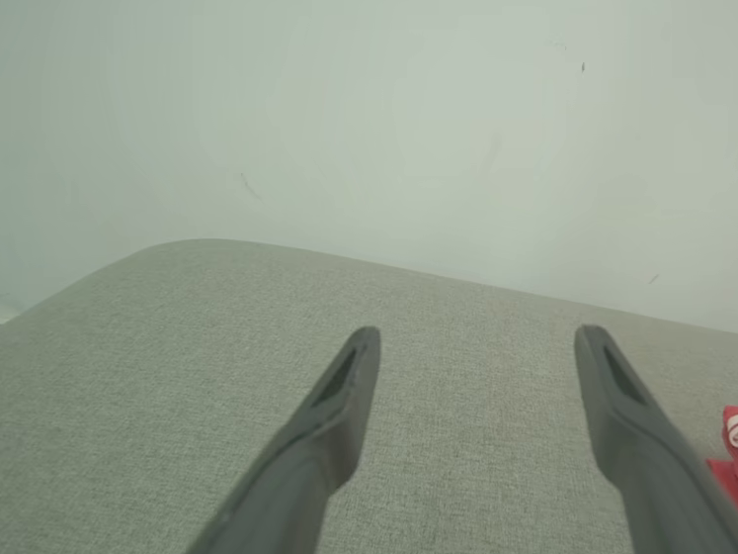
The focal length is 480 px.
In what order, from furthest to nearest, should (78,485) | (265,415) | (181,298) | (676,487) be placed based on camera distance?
(181,298), (265,415), (78,485), (676,487)

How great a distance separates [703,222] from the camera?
577mm

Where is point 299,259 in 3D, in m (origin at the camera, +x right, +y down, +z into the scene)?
(-0.064, -0.016, 0.500)

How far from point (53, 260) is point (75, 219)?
7.9cm

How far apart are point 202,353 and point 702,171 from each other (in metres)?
0.606

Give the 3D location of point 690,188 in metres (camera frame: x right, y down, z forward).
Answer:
(0.414, -0.120, 0.567)

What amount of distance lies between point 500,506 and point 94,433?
21.8 centimetres

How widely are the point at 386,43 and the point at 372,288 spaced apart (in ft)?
1.027

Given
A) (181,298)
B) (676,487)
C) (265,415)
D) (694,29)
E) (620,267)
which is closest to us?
(676,487)

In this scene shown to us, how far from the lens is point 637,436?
67 mm

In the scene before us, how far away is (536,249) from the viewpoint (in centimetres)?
63.4

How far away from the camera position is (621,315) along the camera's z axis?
46.5cm

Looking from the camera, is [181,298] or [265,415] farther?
[181,298]

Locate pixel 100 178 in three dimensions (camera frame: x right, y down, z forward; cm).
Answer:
(-33.9, -12.3, 70.8)

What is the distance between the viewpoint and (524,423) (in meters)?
0.283

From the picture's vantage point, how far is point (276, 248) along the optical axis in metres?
0.540

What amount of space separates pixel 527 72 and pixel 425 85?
0.121 m

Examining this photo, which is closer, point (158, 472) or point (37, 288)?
point (158, 472)

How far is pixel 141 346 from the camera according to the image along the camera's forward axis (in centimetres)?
34.8

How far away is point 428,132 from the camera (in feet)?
2.006

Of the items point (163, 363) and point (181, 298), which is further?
point (181, 298)

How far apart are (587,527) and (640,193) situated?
49.8 cm

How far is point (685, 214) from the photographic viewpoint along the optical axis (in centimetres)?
57.9
